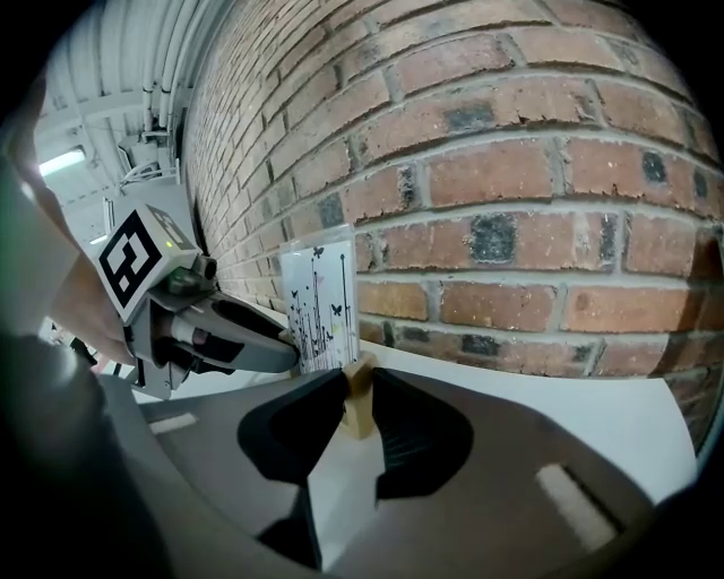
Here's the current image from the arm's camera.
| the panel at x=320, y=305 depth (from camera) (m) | 0.13 |
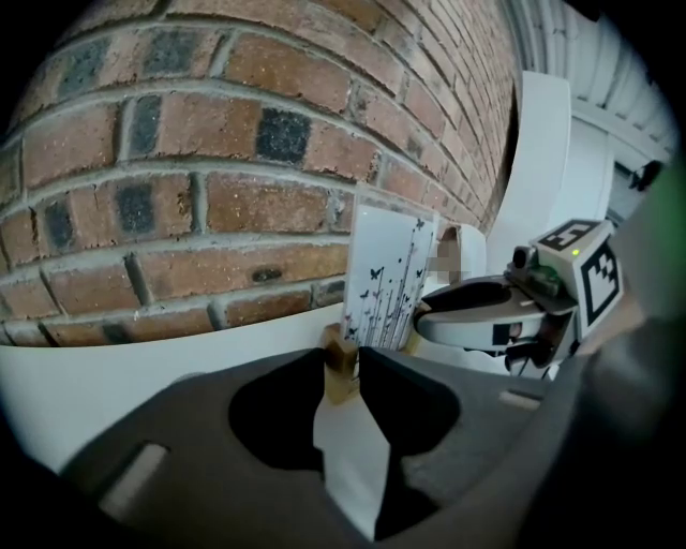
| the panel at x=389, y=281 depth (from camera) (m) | 0.11 |
